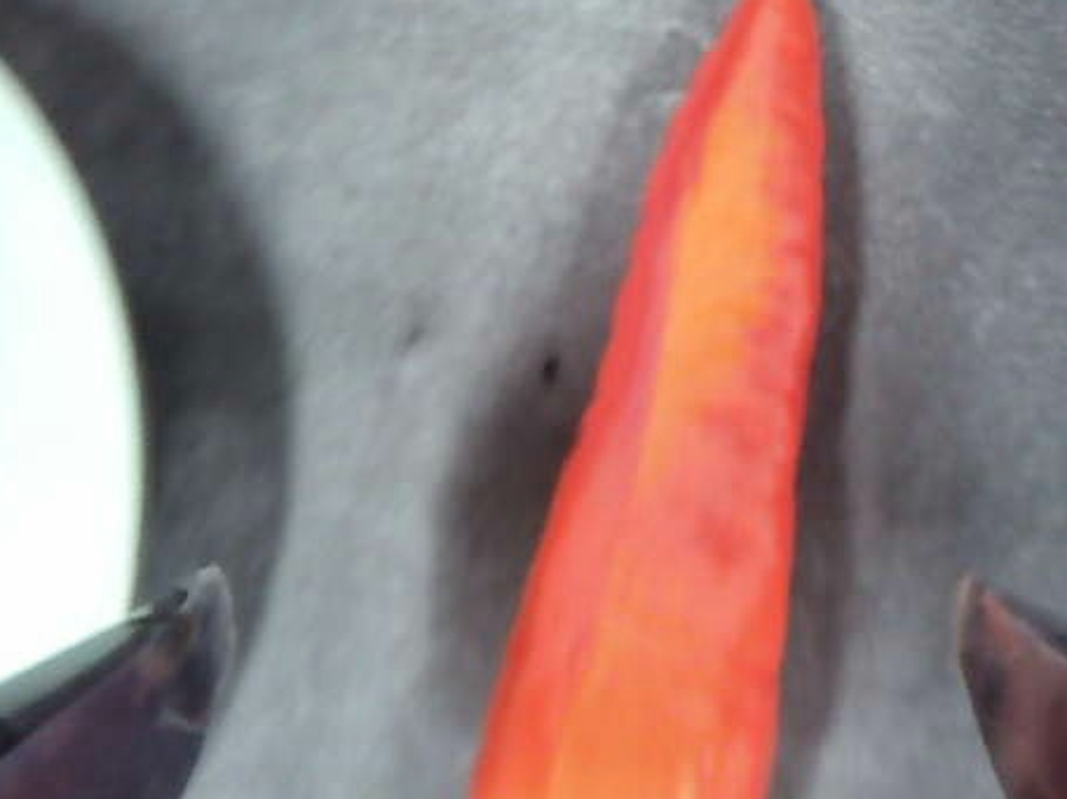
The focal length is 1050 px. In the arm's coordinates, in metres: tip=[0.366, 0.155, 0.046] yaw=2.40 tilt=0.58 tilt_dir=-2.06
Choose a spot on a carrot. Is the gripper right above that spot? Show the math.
Carrot: at (678, 504)
Going straight down, the gripper lands at: (599, 608)
Gap right in the picture ≈ 0.009 m
Gap up in the picture ≈ 0.014 m
Picture right, in the arm's axes = (cos(yaw), sin(yaw)) = (cos(2.40), sin(2.40)) = (-0.737, 0.675)
Picture up, in the arm's axes = (-sin(yaw), cos(yaw)) = (-0.675, -0.737)
Move = gap right × picture right + gap up × picture up = 0.009 × (-0.737, 0.675) + 0.014 × (-0.675, -0.737) = (-0.016, -0.004) m
Goal = tip + move = (0.366, 0.155) + (-0.016, -0.004) = (0.350, 0.151) m
Length of the move = √((-0.016)² + (-0.004)²) = 0.016 m
Lined up (within 0.02 m)? 0.016 < 0.02, so yes
